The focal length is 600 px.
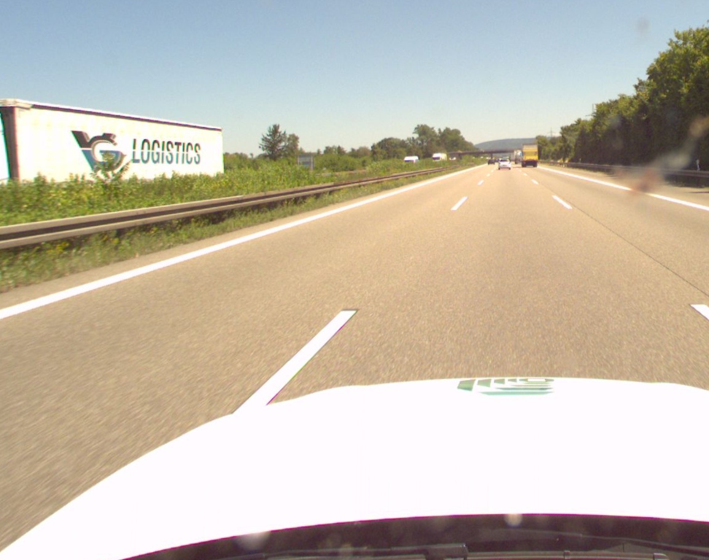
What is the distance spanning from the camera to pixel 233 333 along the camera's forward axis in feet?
19.4

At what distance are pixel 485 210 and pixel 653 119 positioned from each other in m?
33.2

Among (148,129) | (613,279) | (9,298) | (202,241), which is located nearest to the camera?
(613,279)

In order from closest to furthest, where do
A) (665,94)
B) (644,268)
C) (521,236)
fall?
(644,268)
(521,236)
(665,94)

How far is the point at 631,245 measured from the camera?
946cm

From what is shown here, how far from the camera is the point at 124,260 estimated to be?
1077 cm

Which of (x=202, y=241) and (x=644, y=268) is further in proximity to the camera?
(x=202, y=241)

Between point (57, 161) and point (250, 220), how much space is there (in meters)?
10.3

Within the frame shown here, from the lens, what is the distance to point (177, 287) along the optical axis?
26.9 feet

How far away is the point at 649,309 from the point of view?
5562mm

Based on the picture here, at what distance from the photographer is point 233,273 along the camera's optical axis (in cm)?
895

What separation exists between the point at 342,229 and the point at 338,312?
24.4ft

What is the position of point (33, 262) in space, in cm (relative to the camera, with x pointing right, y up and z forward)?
(-406, 35, 920)

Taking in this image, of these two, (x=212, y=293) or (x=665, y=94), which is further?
(x=665, y=94)

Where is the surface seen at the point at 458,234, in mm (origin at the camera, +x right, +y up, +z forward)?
(2111, 861, 11956)

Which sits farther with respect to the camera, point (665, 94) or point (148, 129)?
point (665, 94)

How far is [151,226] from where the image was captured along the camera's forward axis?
1302cm

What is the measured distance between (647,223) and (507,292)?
7484 mm

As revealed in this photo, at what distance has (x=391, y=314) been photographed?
6.32 m

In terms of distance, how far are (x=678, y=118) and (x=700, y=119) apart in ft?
18.6

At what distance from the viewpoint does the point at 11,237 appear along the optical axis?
9527mm

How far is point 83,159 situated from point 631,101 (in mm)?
47165

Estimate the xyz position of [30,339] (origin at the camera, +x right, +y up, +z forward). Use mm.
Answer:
(-2721, -419, 6296)
